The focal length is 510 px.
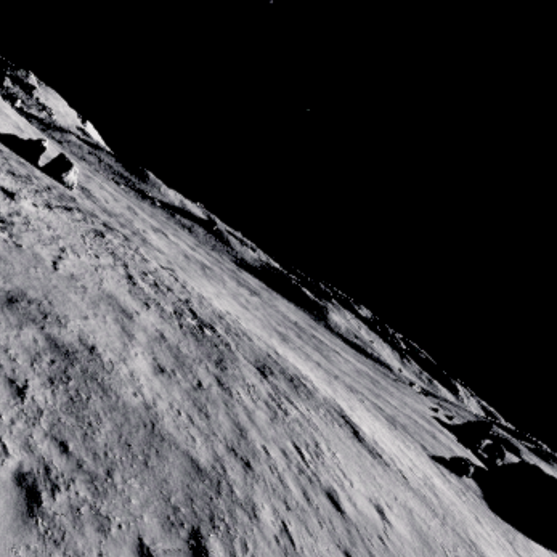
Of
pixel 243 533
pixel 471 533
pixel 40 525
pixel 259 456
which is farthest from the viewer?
pixel 471 533

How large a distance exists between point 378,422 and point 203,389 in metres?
23.4

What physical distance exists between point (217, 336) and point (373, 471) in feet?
29.2

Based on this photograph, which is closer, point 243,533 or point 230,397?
point 243,533

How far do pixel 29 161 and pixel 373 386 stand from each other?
4772cm

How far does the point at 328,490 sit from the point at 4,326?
9.91m

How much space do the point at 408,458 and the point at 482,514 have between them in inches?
279

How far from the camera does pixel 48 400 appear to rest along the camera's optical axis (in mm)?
9757

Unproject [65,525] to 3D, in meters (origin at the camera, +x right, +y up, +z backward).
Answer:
(-3.01, -3.55, -7.54)

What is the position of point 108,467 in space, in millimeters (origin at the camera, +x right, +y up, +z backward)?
(-2938, -3353, -9223)

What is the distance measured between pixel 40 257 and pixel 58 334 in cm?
538

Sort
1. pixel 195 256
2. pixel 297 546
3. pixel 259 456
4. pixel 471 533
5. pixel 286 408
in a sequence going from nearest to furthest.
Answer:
pixel 297 546 → pixel 259 456 → pixel 286 408 → pixel 471 533 → pixel 195 256

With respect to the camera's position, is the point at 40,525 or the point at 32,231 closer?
the point at 40,525

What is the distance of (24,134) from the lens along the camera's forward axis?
63008 millimetres

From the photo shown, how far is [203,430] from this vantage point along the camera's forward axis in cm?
1294

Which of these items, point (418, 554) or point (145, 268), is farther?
point (145, 268)

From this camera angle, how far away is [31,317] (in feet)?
39.2

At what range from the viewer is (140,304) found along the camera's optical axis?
19428 mm

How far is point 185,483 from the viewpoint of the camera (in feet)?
33.7

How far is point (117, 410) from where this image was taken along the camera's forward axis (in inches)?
432

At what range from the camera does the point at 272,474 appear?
13388 millimetres

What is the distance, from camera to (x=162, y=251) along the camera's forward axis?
51549mm

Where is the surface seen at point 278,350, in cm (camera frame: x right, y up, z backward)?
(14, -480, -3343)
